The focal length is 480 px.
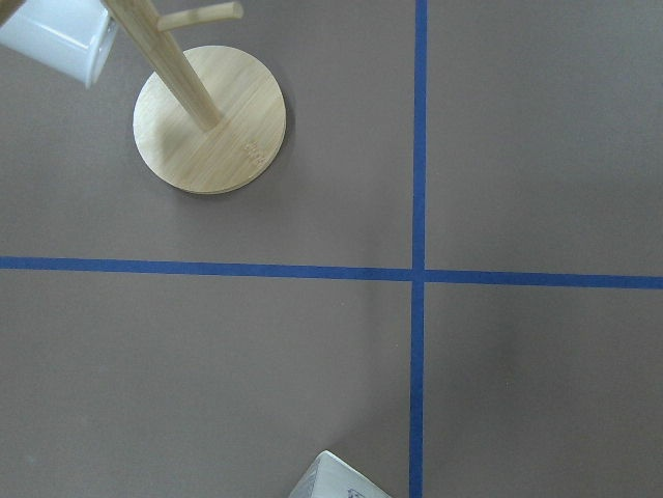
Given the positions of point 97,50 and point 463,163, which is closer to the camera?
point 97,50

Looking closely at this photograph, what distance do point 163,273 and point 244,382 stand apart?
0.111 meters

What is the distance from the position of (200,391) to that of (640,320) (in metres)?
0.350

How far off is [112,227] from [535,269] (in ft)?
1.140

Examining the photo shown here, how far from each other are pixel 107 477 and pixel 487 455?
0.296 meters

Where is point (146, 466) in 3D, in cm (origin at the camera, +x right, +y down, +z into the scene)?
(-14.5, 16.8, 37.7)

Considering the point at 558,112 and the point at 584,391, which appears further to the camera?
the point at 558,112

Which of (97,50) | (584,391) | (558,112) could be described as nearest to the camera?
(97,50)

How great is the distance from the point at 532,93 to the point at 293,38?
209mm

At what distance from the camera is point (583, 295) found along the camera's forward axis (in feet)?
1.243

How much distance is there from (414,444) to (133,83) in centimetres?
38.1

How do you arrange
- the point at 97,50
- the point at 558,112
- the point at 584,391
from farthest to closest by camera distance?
the point at 558,112
the point at 584,391
the point at 97,50

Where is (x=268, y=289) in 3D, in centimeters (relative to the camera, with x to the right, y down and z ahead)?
(-5.1, 3.1, 39.1)

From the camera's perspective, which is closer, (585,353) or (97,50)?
(97,50)

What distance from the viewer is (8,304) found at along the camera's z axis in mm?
399

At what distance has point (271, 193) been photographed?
0.401 m

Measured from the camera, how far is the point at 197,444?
377mm

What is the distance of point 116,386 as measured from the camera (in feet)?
1.267

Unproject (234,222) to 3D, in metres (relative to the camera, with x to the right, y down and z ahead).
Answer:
(-0.081, -0.024, 0.399)

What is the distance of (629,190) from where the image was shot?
1.272 ft

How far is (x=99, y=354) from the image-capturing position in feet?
1.280

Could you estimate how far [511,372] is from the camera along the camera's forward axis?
14.72 inches

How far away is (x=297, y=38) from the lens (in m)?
0.418
